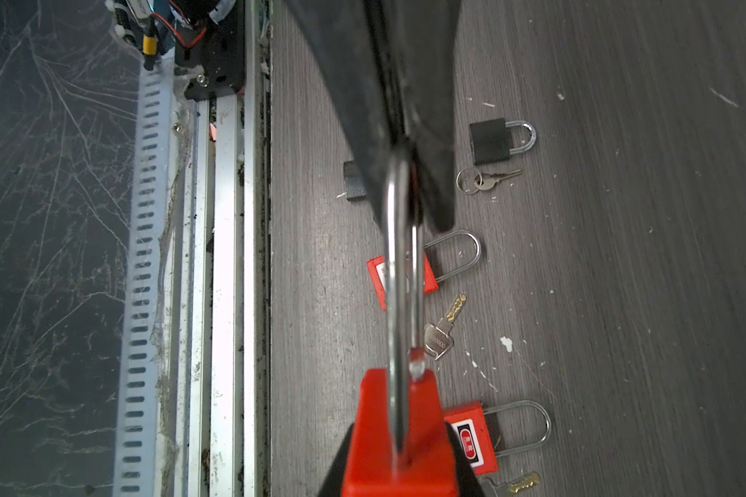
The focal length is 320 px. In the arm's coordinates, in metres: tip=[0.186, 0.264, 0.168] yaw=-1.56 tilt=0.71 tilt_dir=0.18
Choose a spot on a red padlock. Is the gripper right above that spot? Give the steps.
Red padlock: pixel (466, 417)
Going straight down, the gripper lands at: (396, 437)
Error right in the picture ≈ 0.028 m
Error up in the picture ≈ -0.024 m (as if seen from straight overhead; perspective puts the point's pixel above the landing spot)
Picture right, in the arm's axes = (cos(yaw), sin(yaw)) = (cos(-1.56), sin(-1.56)) = (0.011, -1.000)
Picture up, in the arm's axes = (-sin(yaw), cos(yaw)) = (1.000, 0.011)
Move = error right · picture right + error up · picture up = 0.028 · (0.011, -1.000) + (-0.024) · (1.000, 0.011) = (-0.024, -0.028) m
New position = tip + move = (0.186, 0.264) + (-0.024, -0.028) = (0.162, 0.236) m
Length of the move = √((-0.024)² + (-0.028)²) = 0.037 m
Lined up (within 0.02 m)? 0.037 ≥ 0.02, so no
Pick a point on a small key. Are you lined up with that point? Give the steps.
Small key: pixel (438, 342)
Going straight down, the gripper lands at: (396, 437)
Error right in the picture ≈ 0.009 m
Error up in the picture ≈ 0.023 m
Picture right, in the arm's axes = (cos(yaw), sin(yaw)) = (cos(-1.56), sin(-1.56)) = (0.011, -1.000)
Picture up, in the arm's axes = (-sin(yaw), cos(yaw)) = (1.000, 0.011)
Move = error right · picture right + error up · picture up = 0.009 · (0.011, -1.000) + 0.023 · (1.000, 0.011) = (0.023, -0.009) m
New position = tip + move = (0.186, 0.264) + (0.023, -0.009) = (0.209, 0.255) m
Length of the move = √(0.023² + (-0.009)²) = 0.025 m
Lined up (within 0.02 m)? 0.025 ≥ 0.02, so no
